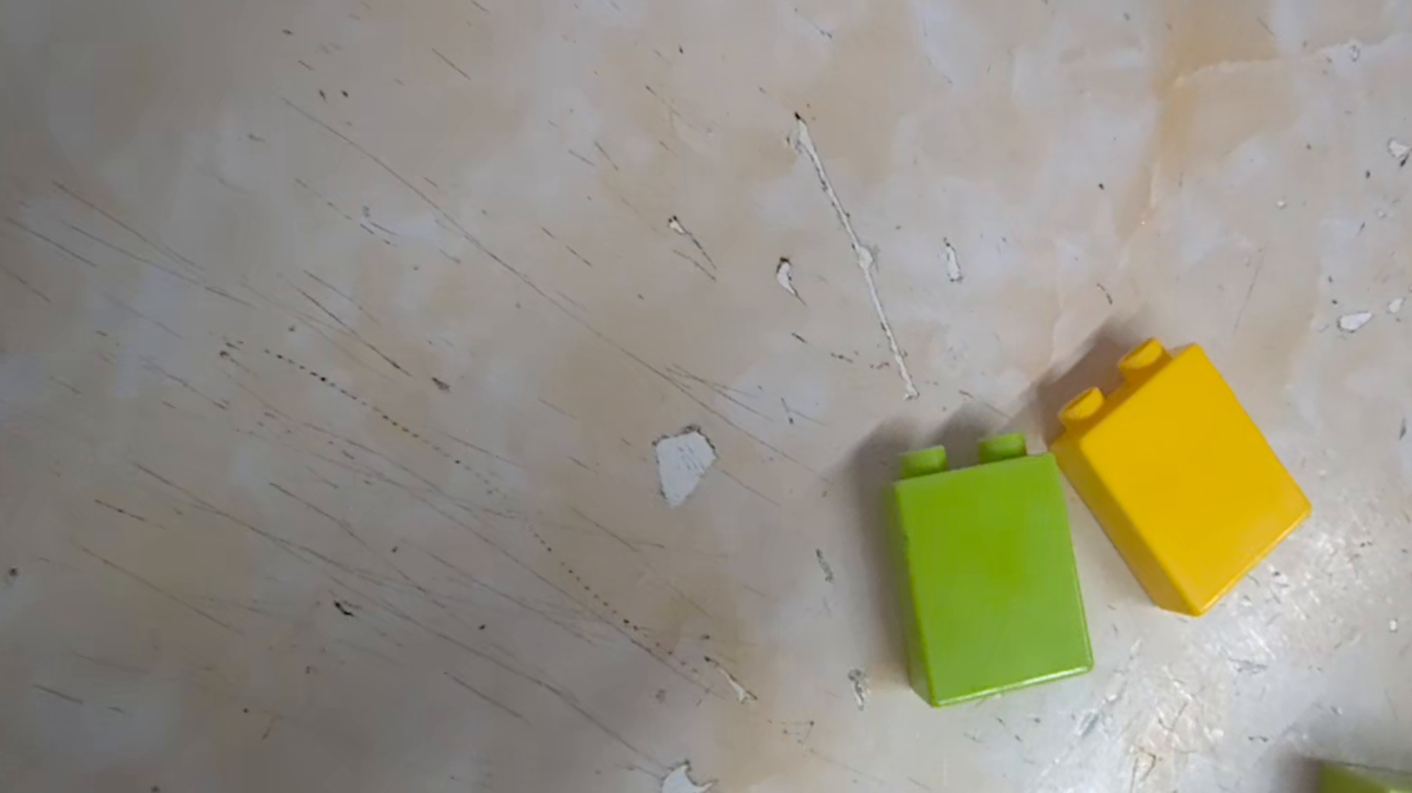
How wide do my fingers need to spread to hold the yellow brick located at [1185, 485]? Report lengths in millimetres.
34 millimetres.
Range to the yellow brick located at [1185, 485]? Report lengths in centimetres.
17.6 centimetres.
